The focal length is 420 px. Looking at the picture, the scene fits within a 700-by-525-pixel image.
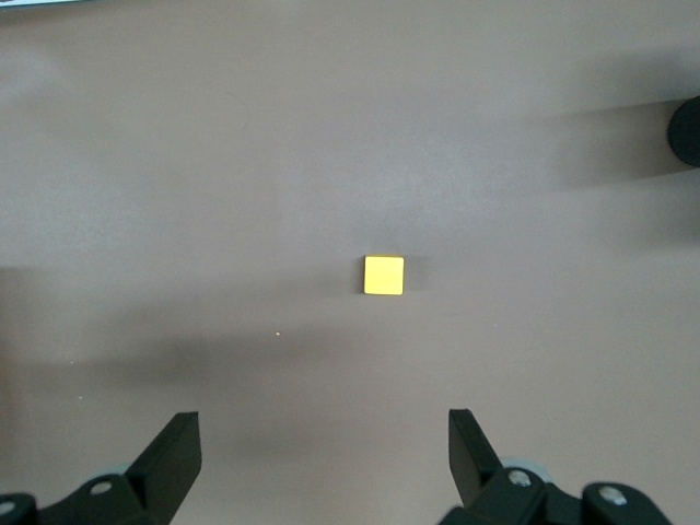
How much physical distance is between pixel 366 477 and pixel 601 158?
0.564 meters

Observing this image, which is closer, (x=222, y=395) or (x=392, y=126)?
(x=392, y=126)

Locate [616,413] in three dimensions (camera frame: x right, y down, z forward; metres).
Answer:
(0.380, 0.216, 0.605)

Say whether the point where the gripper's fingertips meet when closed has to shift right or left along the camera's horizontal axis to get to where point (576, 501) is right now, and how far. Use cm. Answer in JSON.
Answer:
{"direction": "right", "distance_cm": 6.6}

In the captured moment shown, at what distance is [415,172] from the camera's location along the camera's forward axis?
1.917 feet

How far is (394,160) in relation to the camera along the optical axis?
1.915 feet

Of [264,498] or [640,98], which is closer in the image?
[640,98]

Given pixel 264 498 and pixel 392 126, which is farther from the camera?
pixel 264 498

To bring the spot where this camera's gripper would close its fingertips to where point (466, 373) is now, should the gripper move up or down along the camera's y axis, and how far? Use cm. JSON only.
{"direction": "down", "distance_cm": 9.7}

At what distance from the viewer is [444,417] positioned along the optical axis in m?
0.614

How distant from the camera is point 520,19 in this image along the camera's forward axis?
1.839ft

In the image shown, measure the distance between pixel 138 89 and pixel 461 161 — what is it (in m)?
0.460

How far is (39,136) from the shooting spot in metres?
0.596

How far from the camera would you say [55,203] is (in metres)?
0.605

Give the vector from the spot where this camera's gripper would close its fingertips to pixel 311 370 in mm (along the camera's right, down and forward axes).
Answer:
(-50, 94, 451)

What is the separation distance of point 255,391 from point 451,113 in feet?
1.582

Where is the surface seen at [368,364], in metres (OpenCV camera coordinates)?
(0.022, 0.145, 0.611)

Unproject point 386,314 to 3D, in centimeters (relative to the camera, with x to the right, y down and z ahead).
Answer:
(4.8, 7.1, 60.4)

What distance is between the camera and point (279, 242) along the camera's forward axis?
599 millimetres

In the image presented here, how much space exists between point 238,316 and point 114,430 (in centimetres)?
26.4

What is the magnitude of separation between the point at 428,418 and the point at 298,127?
1.491 ft

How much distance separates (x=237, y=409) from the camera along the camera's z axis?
62.4 cm

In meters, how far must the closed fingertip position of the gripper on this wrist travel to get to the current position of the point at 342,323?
0.444

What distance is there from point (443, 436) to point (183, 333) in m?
0.410

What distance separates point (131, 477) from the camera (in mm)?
114
